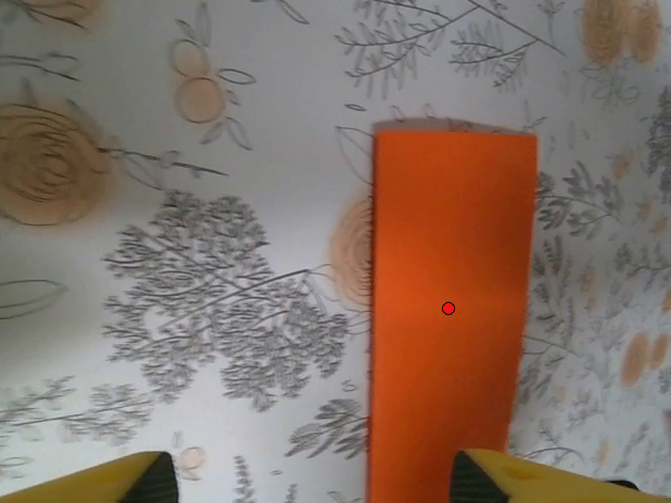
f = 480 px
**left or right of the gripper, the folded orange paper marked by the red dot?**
right

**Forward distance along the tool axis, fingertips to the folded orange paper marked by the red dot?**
~10.7 cm

